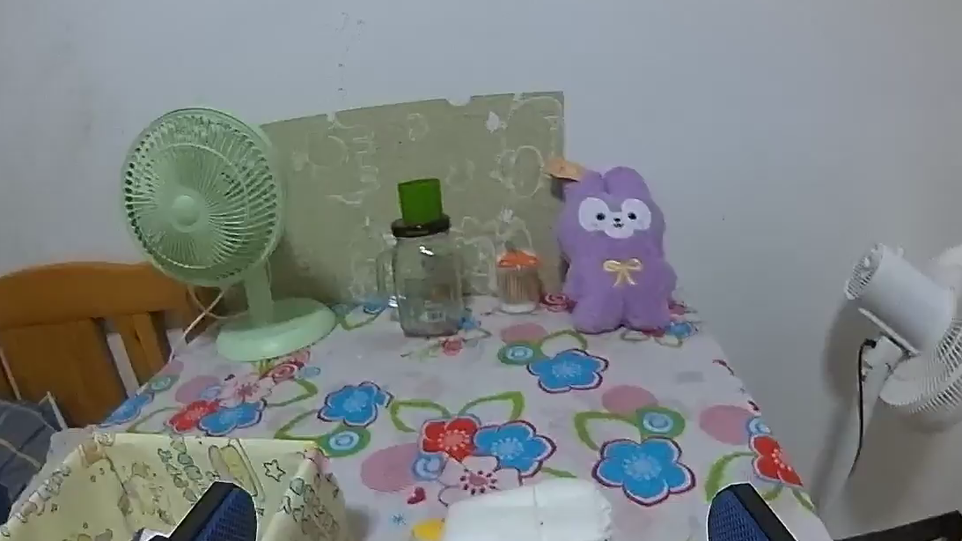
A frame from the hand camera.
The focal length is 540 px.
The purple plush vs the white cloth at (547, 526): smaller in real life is the white cloth.
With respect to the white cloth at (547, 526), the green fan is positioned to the left in the frame.
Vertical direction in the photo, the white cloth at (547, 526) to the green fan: up.
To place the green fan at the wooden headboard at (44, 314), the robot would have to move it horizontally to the left in the image.
